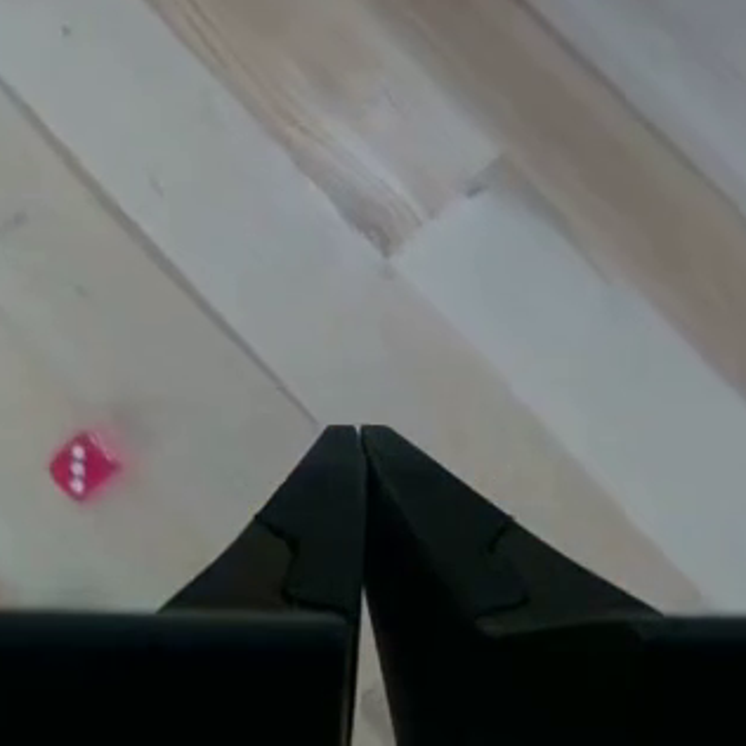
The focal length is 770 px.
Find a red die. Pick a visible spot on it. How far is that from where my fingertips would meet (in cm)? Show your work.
Where the fingertips would meet: pixel (361, 453), depth ≈ 10.9 cm
Red die: pixel (83, 466), depth ≈ 19.6 cm
Forward = object depth - fingertip depth = 19.6 - 10.9 = 8.7 cm
Right of the fingertips ≈ -6.2 cm
Down from the fingertips ≈ 1.8 cm
Distance = √(forward² + right² + down²) = √(8.7² + (-6.2)² + 1.8²) = 10.8 cm
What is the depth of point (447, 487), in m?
0.083
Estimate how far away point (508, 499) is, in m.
0.204
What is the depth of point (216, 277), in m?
0.211
